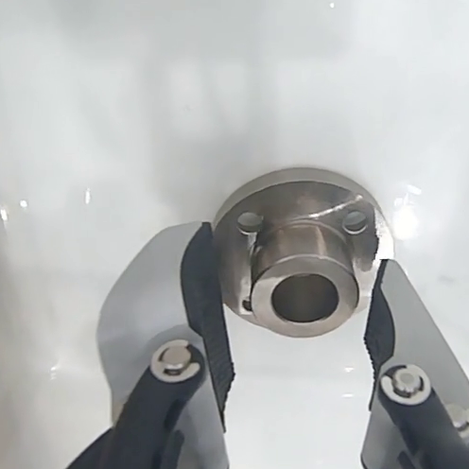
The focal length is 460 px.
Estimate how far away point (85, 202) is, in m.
0.128
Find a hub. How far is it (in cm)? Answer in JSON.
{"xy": [298, 261], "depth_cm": 12.4}
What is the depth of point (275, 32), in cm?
10.6
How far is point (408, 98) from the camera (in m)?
0.118
